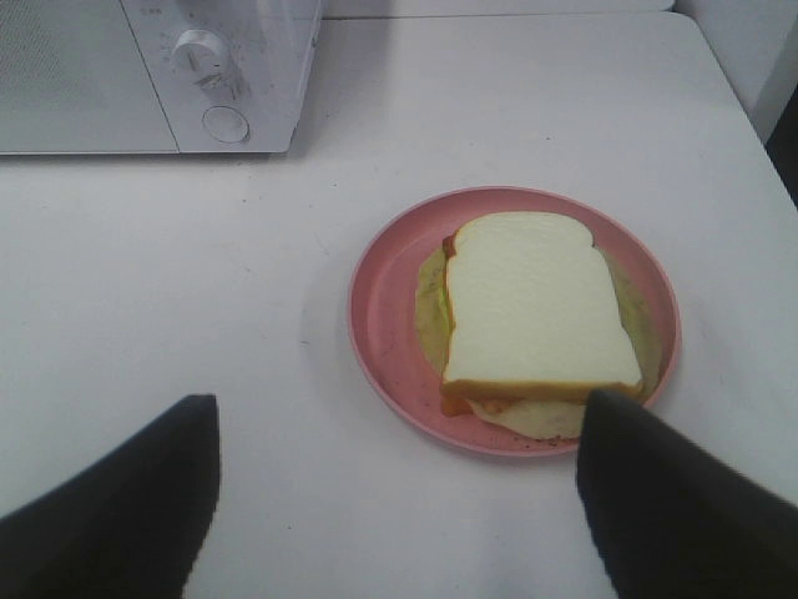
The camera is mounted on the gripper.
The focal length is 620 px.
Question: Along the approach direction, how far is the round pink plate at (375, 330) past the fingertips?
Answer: Approximately 11 in.

